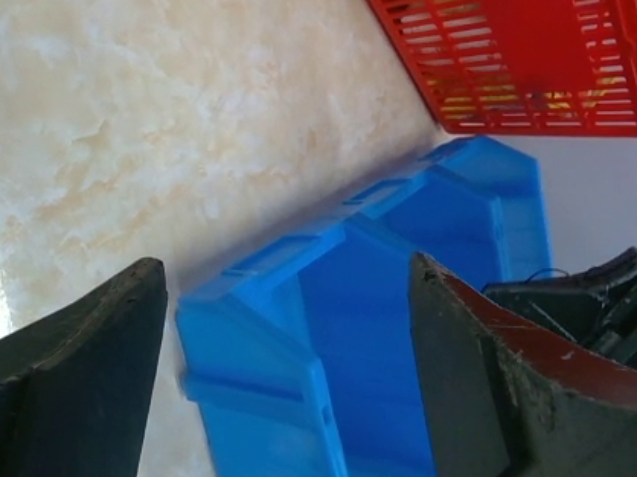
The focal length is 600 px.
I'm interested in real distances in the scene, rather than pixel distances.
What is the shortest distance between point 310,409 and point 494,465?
0.795 feet

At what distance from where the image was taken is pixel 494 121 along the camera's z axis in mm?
666

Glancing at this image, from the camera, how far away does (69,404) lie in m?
0.086

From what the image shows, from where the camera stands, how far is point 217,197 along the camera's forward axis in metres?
0.415

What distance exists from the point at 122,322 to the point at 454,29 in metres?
0.537

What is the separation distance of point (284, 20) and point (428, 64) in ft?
0.684

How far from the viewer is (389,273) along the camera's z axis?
0.435 m

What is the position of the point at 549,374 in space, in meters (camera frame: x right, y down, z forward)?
(0.029, 0.017, 0.079)

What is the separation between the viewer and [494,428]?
0.296 ft

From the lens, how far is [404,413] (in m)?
0.474

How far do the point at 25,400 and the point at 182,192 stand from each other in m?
0.327

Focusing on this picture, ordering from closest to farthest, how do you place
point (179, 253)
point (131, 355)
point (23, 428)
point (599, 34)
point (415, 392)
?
point (23, 428) < point (131, 355) < point (179, 253) < point (415, 392) < point (599, 34)

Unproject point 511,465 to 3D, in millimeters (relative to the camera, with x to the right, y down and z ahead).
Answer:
(26, 30, 84)

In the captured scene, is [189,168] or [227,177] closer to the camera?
[189,168]

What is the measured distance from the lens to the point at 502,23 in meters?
0.542

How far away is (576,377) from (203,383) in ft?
1.053

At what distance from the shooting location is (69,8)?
1.047 ft

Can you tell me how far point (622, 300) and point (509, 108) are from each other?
0.860ft

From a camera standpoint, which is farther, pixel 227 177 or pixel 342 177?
pixel 342 177

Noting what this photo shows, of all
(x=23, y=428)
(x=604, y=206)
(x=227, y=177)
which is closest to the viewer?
(x=23, y=428)

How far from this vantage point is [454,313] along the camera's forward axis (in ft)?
0.359

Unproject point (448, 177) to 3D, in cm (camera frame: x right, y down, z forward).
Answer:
(12.0, -5.7, 55.6)
